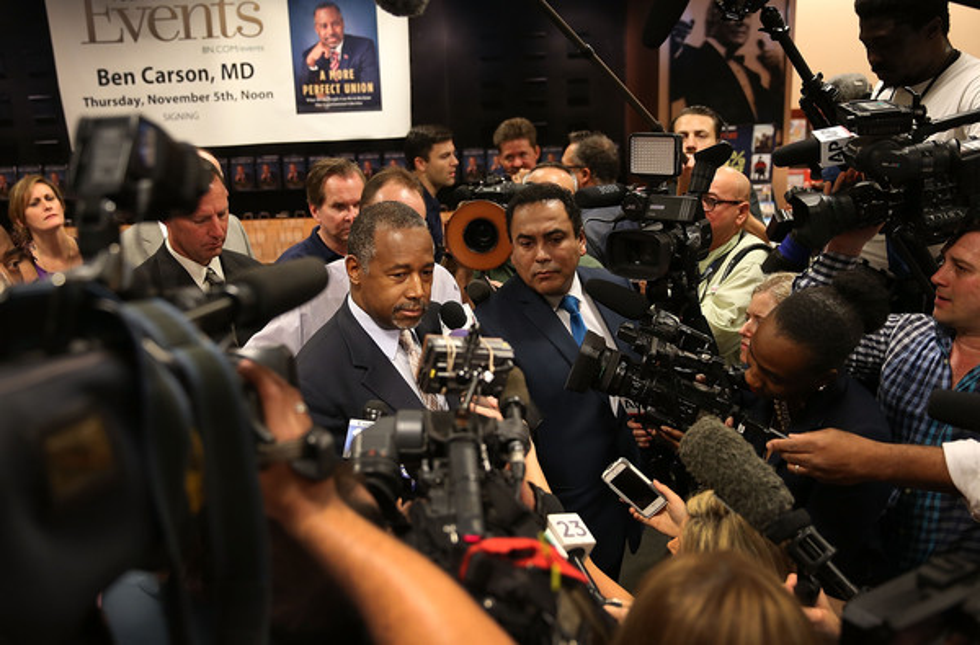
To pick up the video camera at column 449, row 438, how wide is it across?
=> 20 cm
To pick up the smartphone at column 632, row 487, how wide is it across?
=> 6 cm
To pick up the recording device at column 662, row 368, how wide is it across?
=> 19 cm
